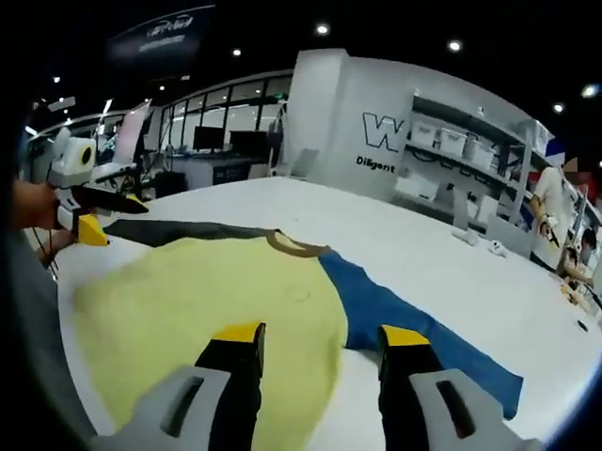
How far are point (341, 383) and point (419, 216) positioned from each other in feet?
2.931

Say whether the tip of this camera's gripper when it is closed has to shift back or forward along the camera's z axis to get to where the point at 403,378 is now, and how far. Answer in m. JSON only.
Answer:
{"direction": "back", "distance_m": 0.072}

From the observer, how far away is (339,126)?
244.4cm

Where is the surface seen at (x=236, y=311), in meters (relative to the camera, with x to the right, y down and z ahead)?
(-0.091, 0.093, 0.219)

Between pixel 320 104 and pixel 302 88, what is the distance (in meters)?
0.401

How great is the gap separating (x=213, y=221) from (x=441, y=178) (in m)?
2.614

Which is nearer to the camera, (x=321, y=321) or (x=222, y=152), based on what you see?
(x=321, y=321)

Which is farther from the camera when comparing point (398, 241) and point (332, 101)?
point (332, 101)

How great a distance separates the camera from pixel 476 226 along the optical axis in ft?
5.329

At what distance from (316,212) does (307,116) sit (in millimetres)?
2271

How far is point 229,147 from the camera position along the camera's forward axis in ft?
11.586

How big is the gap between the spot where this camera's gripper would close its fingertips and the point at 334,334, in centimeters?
9.9

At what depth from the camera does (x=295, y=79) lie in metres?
2.189

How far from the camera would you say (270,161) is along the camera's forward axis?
2.590 meters

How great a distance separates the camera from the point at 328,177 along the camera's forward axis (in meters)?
2.745

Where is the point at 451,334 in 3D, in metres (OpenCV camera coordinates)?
(0.207, 0.147, 0.216)

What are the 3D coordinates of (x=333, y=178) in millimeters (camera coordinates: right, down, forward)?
(307, -795, 2723)

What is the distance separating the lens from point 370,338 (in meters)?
0.203

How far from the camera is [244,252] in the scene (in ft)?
1.126

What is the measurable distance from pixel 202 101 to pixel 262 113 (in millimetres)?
2296

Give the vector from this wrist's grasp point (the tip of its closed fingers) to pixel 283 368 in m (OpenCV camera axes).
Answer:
(-0.039, 0.075, 0.034)

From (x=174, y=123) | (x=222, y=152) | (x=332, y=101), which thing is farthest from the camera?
(x=174, y=123)

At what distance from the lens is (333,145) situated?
253.8 cm

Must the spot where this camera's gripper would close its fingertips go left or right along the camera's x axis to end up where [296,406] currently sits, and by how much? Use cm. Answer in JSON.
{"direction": "left", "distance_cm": 2.4}

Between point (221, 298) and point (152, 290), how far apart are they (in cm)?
10.7

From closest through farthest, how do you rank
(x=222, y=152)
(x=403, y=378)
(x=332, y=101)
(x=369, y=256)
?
(x=403, y=378) → (x=369, y=256) → (x=332, y=101) → (x=222, y=152)

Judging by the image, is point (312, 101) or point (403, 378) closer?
point (403, 378)
